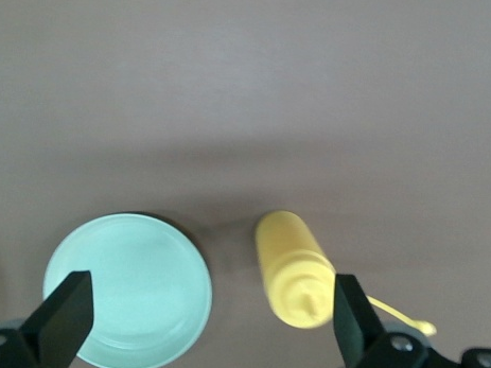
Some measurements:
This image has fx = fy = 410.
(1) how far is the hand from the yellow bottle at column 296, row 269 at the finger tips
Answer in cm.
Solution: 20.2 centimeters
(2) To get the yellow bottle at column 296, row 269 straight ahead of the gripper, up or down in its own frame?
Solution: down
